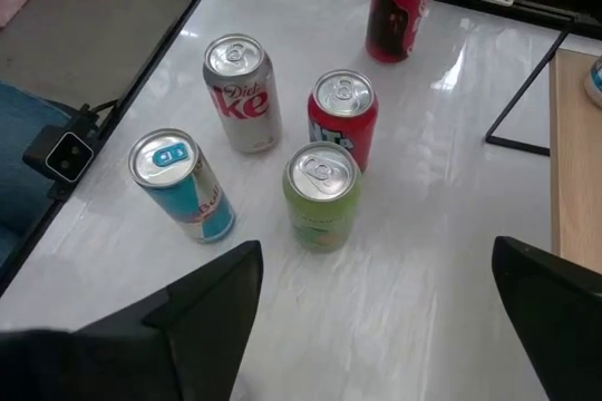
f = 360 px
**Question:** For a 0.036 m opening, is the blue can near 183,184 narrow enough? Write 1 for yes and 0 for no.
**Answer:** 0

**Question:** For a 0.03 m opening, is the silver can near 242,94 narrow enough? Write 1 for yes and 0 for no.
**Answer:** 0

**Question:** Tell me the distance between the blue can near 183,184 and the red can near 342,116.
**Answer:** 0.140 m

**Question:** When you look at this picture and think about how far things are from the camera, which would you say is nearer, the green can near 323,194 or the silver can near 242,94?
**Answer:** the green can

